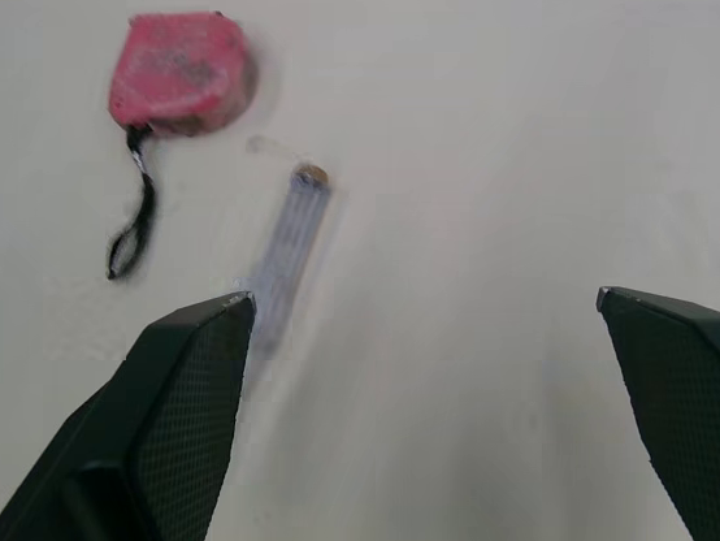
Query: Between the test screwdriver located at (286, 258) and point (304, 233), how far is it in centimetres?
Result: 1.2
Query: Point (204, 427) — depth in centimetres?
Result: 7.5
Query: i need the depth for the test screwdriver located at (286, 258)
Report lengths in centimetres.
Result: 19.0
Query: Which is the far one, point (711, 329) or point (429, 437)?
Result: point (429, 437)
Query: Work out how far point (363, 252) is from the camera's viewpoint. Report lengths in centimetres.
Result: 18.6
